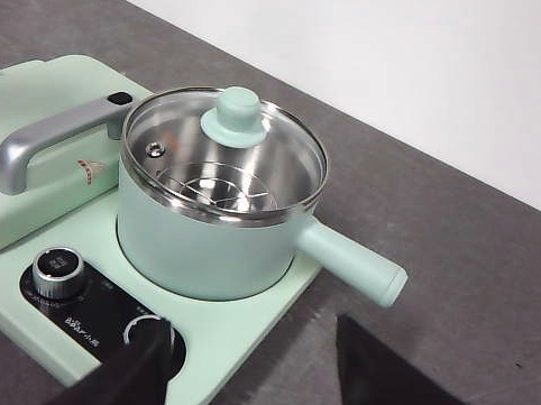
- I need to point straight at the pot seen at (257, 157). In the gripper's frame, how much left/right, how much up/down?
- 0.4 cm to the right, 3.5 cm down
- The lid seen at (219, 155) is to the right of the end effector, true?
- No
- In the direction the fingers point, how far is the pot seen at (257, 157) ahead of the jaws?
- 29.4 cm
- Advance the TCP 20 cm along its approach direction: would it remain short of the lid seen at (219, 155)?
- Yes
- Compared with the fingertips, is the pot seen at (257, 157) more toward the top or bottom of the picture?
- Top
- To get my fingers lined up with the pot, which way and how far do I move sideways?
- 0.4 cm to the right
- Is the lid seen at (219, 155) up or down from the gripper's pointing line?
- Down
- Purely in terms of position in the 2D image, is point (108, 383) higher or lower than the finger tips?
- Lower
